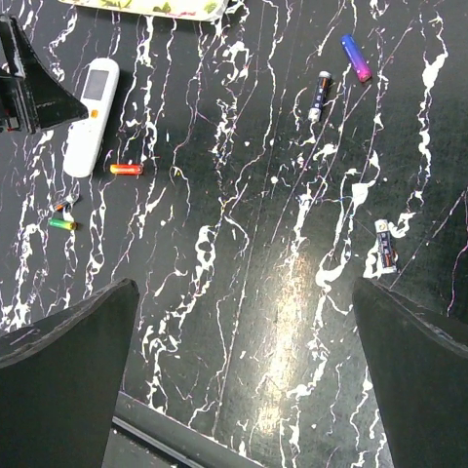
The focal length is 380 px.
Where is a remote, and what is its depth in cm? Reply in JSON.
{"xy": [85, 136], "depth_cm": 45.2}
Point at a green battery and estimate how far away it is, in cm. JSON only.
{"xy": [57, 223], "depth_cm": 48.7}
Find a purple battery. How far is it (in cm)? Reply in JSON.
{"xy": [349, 46], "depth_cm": 32.2}
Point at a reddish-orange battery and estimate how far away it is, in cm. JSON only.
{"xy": [122, 170], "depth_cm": 43.8}
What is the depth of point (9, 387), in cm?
7.0
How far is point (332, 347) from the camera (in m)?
0.32
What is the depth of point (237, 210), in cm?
37.2
